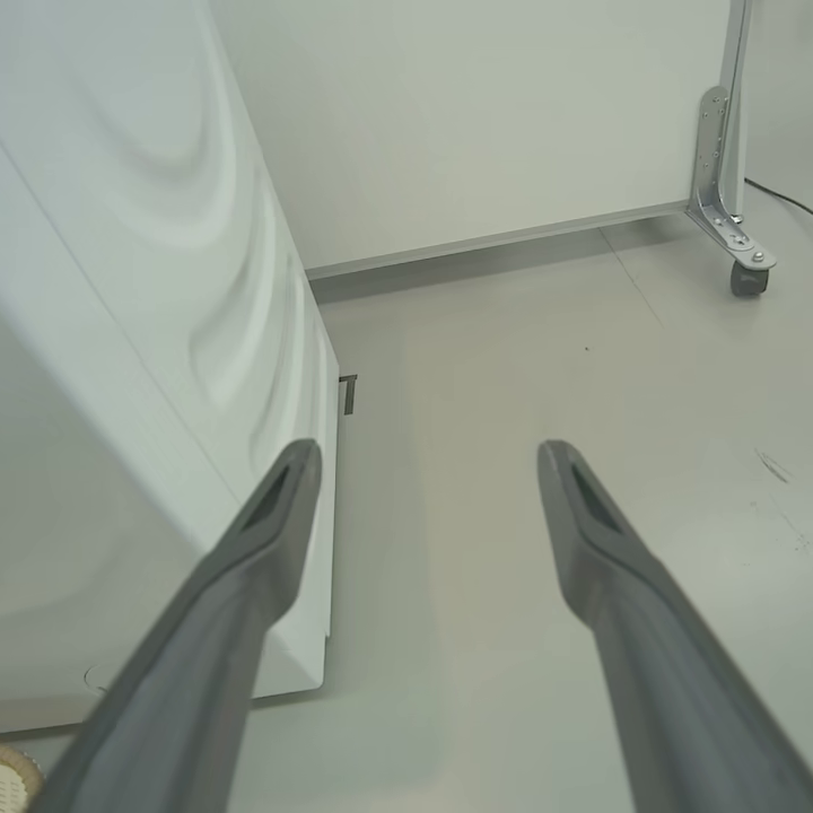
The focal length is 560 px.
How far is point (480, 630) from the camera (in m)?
0.528
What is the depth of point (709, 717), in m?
0.059
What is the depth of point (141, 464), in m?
0.273
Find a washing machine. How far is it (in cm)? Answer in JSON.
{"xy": [14, 363], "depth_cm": 21.9}
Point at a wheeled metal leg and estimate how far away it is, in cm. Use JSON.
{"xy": [710, 216], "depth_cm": 84.7}
